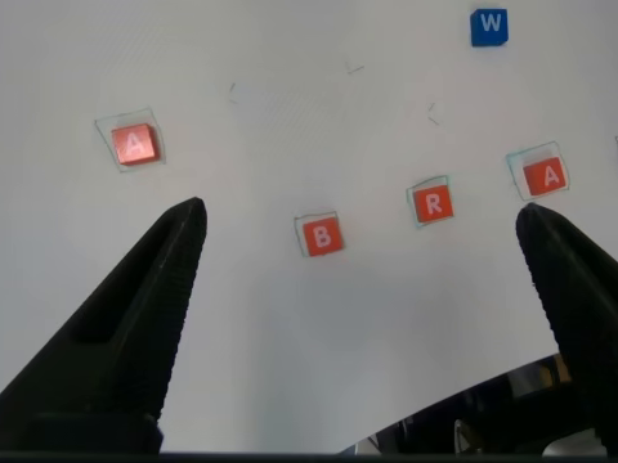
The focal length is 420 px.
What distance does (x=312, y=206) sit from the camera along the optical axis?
0.381m

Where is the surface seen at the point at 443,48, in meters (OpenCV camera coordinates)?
(0.128, -0.174, 0.387)

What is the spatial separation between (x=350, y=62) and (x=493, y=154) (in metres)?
0.164

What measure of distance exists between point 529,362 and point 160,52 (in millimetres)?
456

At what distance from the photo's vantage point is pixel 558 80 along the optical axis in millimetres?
400

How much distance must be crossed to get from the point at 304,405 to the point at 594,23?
0.472 meters

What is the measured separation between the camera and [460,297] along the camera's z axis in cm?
39.8

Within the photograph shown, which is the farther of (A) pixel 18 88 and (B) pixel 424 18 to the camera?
(B) pixel 424 18

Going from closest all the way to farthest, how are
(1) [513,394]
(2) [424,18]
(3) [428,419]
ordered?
(2) [424,18]
(3) [428,419]
(1) [513,394]

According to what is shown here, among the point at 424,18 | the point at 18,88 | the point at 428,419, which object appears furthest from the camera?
the point at 428,419

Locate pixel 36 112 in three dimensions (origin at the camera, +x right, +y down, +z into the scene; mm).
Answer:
(-229, -100, 357)

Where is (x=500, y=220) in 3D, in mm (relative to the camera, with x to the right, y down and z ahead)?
(188, -11, 399)

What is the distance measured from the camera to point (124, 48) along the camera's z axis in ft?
1.184

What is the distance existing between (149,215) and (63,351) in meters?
0.304

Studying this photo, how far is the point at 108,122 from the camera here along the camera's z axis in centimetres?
36.2

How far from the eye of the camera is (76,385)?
7.4 centimetres

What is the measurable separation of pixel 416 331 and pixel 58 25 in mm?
416

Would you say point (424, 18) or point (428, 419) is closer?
point (424, 18)

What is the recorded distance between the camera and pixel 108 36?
36.0 centimetres

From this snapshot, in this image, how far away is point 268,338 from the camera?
1.250ft

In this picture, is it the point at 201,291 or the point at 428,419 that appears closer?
the point at 201,291

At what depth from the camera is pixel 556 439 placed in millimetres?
416

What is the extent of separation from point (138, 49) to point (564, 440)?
1.823ft
